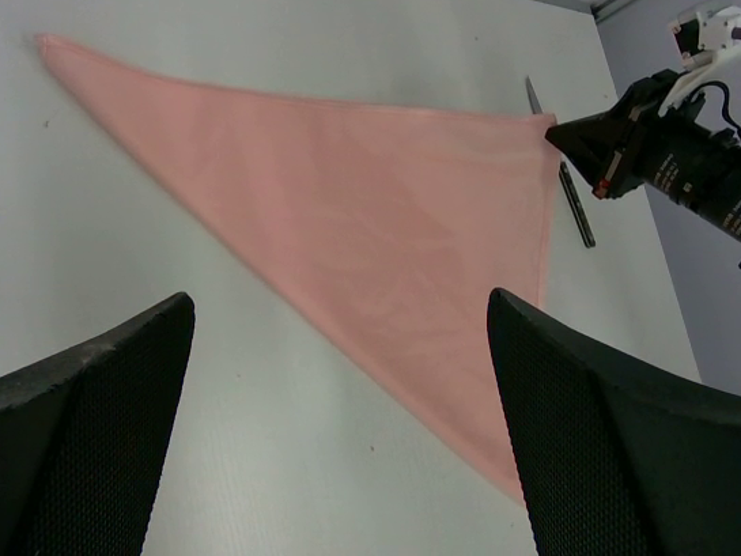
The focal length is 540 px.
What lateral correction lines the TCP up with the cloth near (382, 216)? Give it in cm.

4.3cm right

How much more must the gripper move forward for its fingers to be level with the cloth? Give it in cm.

25.9cm

